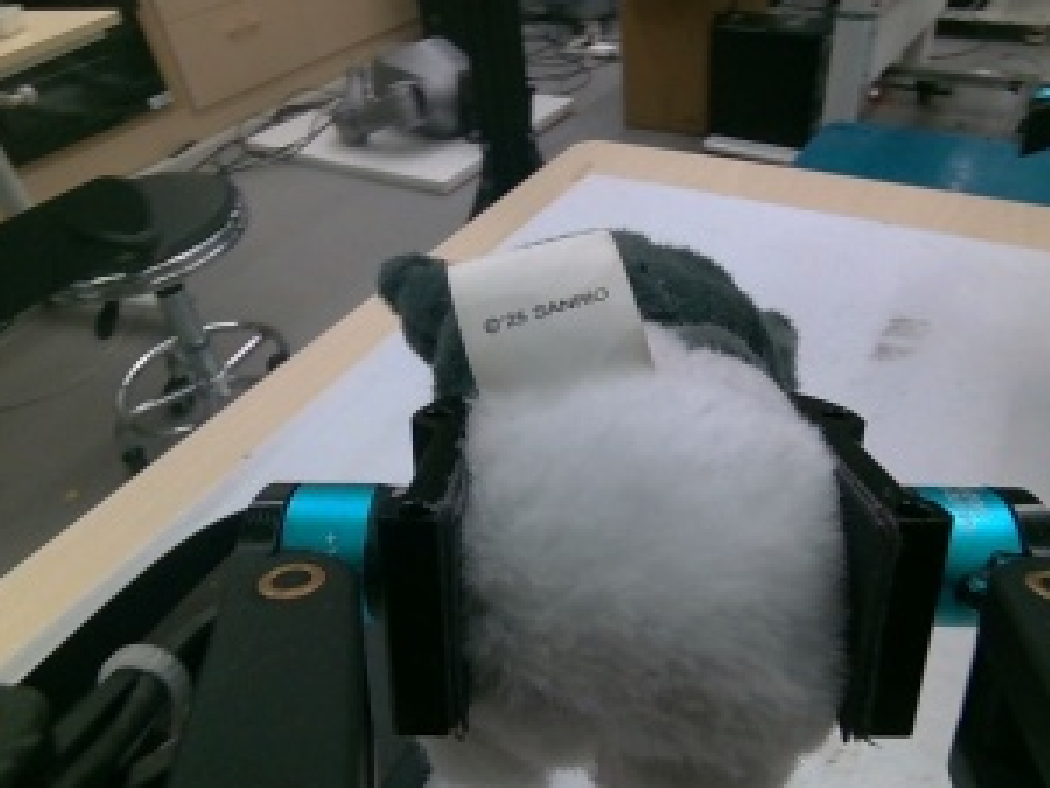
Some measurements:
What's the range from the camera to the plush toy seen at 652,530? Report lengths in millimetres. Estimated at 79 millimetres.
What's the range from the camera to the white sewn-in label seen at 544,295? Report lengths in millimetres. Estimated at 93 millimetres.
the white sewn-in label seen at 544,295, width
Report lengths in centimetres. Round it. That'd be about 2 centimetres.
